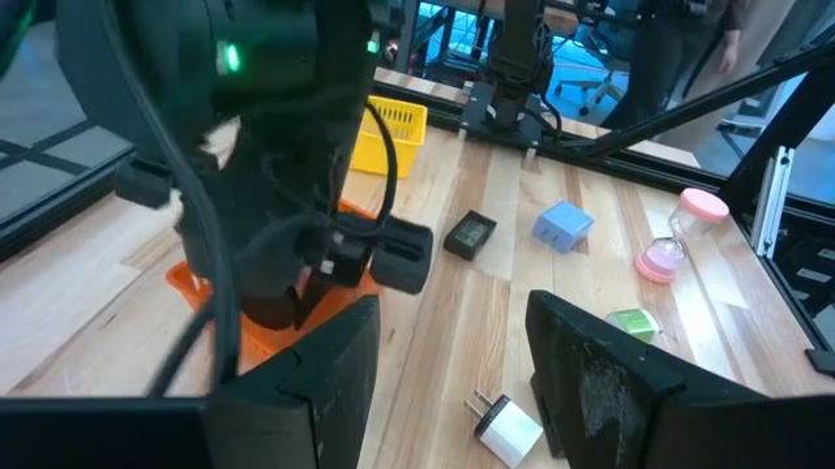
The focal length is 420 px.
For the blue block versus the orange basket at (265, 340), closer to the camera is the orange basket.
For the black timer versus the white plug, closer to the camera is the white plug.
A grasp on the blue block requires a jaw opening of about 49 mm.
